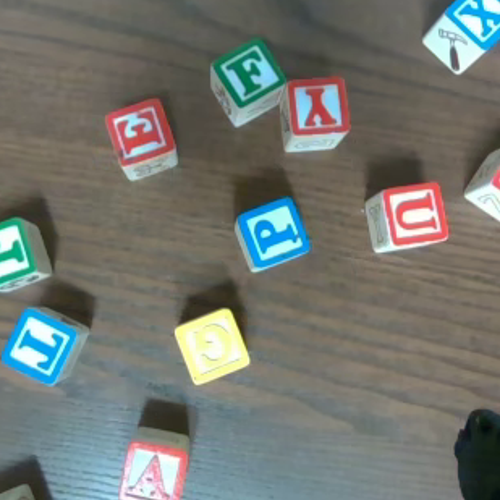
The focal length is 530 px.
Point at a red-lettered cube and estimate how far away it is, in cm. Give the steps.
Location: (136, 123)
Edges: (116, 149), (169, 131)
Span in the image = sqrt((169 - 116)^2 + (149 - 131)^2) = 56 px
Actual span ≈ 2.9 cm
Distance from the camera = focal length * actual span / span in the image = 530 * 2.9 / 56 = 27.4 cm
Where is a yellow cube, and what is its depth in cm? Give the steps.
Location: (207, 335)
Edges: (200, 317), (223, 374)
Span in the image = sqrt((223 - 200)^2 + (374 - 317)^2) = 61 px
Actual span ≈ 3.0 cm
Distance from the camera = focal length * actual span / span in the image = 530 * 3.0 / 61 = 26.1 cm
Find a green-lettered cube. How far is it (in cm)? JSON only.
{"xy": [7, 245], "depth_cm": 26.6}
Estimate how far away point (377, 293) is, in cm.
29.3
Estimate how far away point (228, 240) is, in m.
0.296
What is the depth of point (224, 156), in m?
0.301
